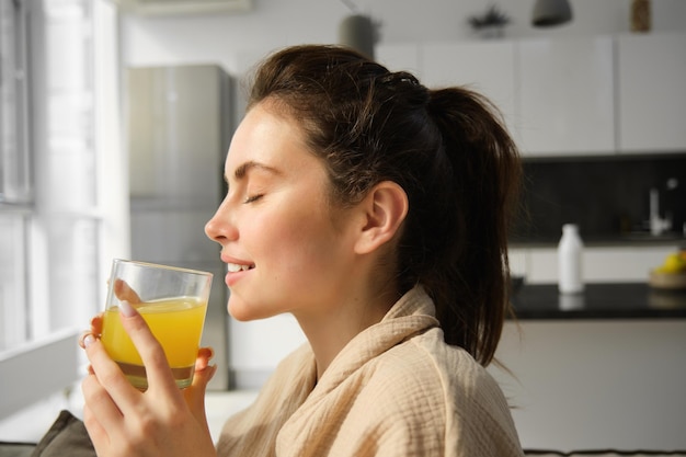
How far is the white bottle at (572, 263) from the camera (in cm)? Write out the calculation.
Edges: (569, 223), (571, 294)
Real size ≈ 28.7 cm
Size in the image = √((571 − 569)² + (294 − 223)²) = 71 px
Focal length ≈ 640 px
Distance = focal length × real size / size in the image = 640 × 28.7 / 71 = 258.7 cm
